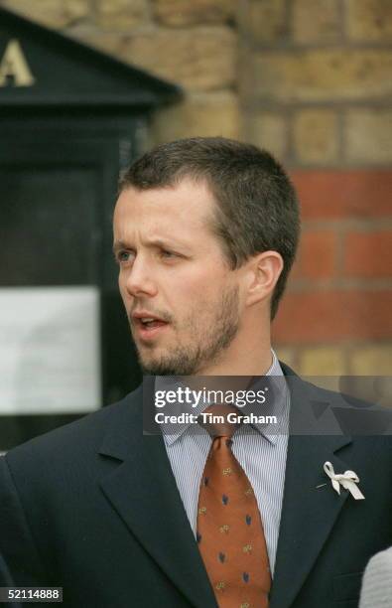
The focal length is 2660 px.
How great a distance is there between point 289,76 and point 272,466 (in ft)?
10.5

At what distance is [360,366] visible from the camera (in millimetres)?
8086

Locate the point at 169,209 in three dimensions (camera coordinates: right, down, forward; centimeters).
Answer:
(-5, -18, 504)

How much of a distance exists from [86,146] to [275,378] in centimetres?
265

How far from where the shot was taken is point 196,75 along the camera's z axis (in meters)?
7.73

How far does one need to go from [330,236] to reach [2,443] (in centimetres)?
117

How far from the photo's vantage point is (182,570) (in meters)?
4.70

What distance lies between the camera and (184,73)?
7738 millimetres

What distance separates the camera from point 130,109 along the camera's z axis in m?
7.75

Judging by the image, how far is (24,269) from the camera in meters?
7.93

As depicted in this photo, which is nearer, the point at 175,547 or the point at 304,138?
the point at 175,547

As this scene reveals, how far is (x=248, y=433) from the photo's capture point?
5.04 metres

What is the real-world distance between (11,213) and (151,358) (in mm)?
3085

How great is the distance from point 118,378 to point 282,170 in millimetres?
2301

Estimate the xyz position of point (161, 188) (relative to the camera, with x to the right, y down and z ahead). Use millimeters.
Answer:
(-67, -222, 5109)

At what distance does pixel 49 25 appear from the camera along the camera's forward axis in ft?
25.4

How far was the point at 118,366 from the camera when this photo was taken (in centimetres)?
788

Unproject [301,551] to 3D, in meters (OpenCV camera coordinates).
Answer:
(0.19, 0.44, 4.78)

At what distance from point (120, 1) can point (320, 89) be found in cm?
70

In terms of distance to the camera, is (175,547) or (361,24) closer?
(175,547)
